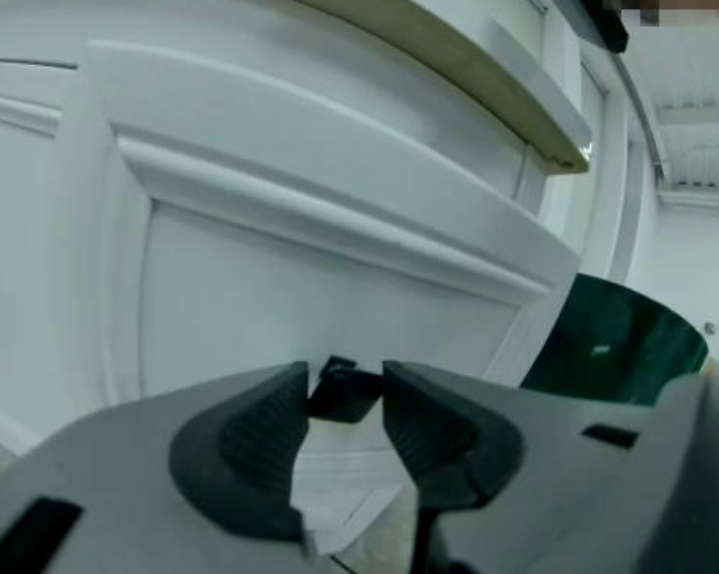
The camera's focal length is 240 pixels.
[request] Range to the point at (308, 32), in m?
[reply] ~0.099 m
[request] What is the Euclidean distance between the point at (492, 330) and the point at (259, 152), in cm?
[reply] ~15.0 cm
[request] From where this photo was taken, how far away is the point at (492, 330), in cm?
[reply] ~13.6 cm
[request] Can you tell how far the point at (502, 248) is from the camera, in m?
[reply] ~0.109 m
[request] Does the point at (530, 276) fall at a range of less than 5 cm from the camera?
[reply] no
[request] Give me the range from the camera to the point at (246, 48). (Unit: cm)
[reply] ~9.3 cm
